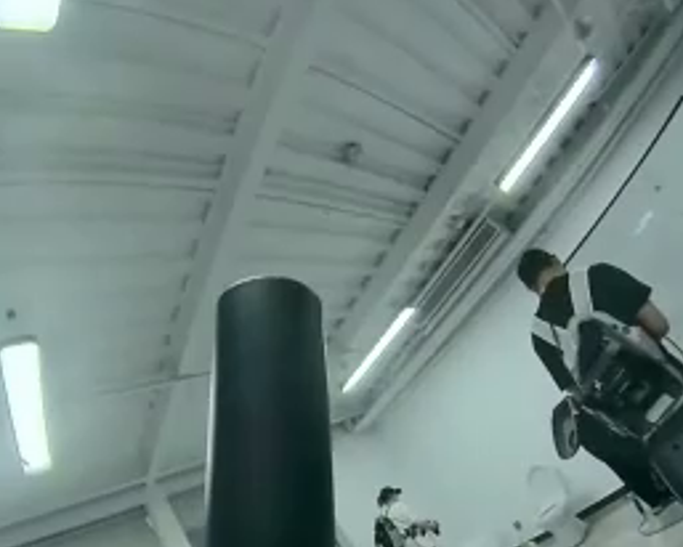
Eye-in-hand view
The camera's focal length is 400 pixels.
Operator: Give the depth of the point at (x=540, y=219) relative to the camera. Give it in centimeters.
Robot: 366cm.
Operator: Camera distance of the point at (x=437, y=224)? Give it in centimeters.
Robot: 307cm.
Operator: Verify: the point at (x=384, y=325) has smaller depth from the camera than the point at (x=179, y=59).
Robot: No.
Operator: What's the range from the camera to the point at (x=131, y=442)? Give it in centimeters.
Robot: 265cm.
